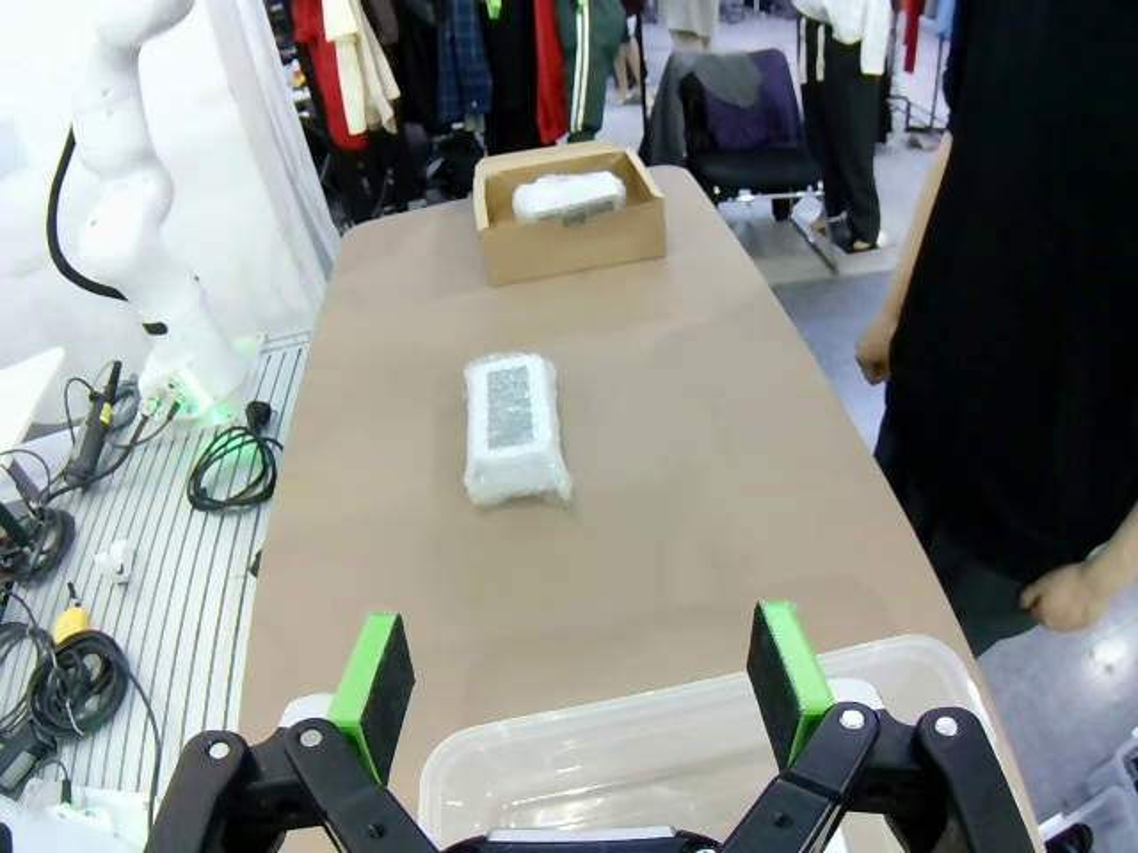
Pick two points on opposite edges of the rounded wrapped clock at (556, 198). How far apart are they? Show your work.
Actual span ≈ 15.6 cm
Edge pixels: (512, 202), (625, 194)
Span in pixels = √((625 − 512)² + (202 − 194)²) = 113 px
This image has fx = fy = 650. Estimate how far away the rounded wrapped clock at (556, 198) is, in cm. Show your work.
Distance = focal length × actual span / span in pixels = 650 × 15.6 / 113 = 89.7 cm
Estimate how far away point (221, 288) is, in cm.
188.1
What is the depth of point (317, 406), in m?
0.72
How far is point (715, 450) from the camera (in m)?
0.60
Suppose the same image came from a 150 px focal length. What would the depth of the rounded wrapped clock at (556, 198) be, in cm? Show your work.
Distance = focal length × actual span / span in pixels = 150 × 15.6 / 113 = 20.7 cm
